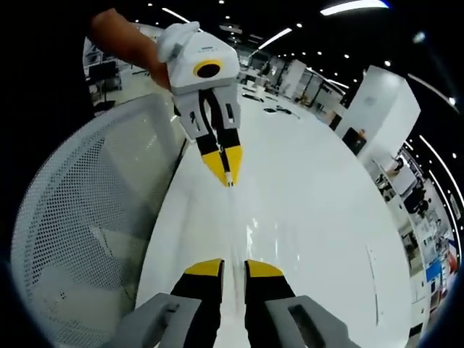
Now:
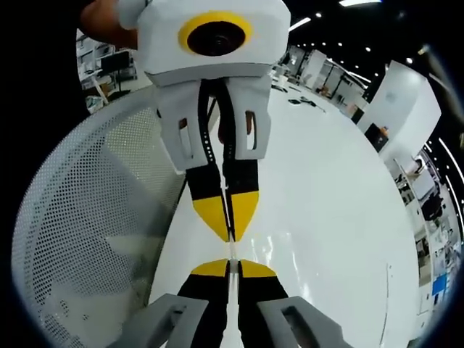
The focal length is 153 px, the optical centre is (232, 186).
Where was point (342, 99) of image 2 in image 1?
[321, 107]
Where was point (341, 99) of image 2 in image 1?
[321, 107]
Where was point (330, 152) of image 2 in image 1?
[305, 155]
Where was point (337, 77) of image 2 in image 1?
[316, 85]
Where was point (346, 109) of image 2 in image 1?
[325, 117]
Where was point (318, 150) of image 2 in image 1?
[292, 154]
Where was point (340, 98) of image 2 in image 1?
[319, 107]
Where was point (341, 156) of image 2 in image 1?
[316, 159]
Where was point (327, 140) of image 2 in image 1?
[301, 145]
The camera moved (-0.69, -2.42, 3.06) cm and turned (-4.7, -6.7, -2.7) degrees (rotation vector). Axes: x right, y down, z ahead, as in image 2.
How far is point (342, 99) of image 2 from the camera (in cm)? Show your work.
Same point in image 1: (321, 107)
Lens distortion: too large to triangulate
Depth: about 404.2 cm
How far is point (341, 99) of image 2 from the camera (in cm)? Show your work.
Same point in image 1: (321, 107)
Lens distortion: too large to triangulate
Depth: about 407.1 cm
